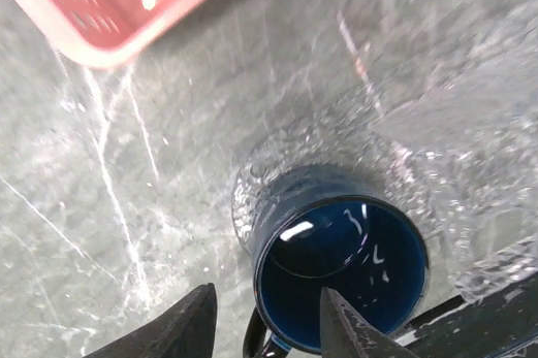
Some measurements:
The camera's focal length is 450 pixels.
* **fingertip-to-dark blue mug at pixel x=334, y=240 lateral offset:** 0.037 meters right
* **depth reading for the dark blue mug at pixel x=334, y=240:** 0.295 meters
